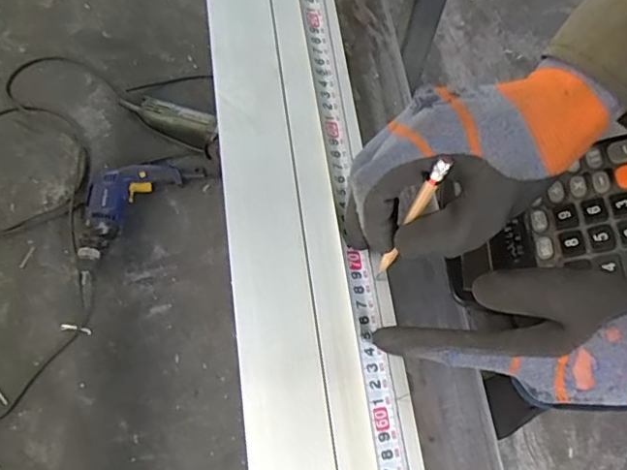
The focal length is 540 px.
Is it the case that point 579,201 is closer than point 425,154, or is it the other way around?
point 425,154

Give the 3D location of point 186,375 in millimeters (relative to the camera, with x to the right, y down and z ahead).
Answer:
(-231, 256, 986)

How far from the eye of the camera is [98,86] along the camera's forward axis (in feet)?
3.825

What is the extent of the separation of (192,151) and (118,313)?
1.177 feet

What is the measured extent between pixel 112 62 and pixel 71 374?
25.89 inches

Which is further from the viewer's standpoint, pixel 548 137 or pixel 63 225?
pixel 63 225

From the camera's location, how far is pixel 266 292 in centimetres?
34.3

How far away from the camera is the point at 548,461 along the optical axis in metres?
0.955

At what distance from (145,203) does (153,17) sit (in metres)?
0.448

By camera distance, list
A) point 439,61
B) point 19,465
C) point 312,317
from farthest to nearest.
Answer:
point 439,61 > point 19,465 > point 312,317

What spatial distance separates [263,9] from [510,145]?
0.775 ft

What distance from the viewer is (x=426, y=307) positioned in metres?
0.449

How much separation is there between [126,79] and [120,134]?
0.412 feet

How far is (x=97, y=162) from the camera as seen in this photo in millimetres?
1119

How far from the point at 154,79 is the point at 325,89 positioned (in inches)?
34.79

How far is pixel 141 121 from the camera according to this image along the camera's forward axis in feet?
3.768

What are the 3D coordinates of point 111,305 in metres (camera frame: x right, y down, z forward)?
(-0.383, 0.134, 1.029)

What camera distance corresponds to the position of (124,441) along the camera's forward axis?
3.091 feet

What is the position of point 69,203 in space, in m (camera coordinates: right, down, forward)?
(-0.487, -0.062, 1.080)

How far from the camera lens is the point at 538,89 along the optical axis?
298mm

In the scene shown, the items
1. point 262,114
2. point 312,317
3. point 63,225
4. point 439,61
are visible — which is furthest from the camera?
point 439,61

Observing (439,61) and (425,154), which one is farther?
(439,61)

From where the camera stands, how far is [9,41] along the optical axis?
1.210 metres
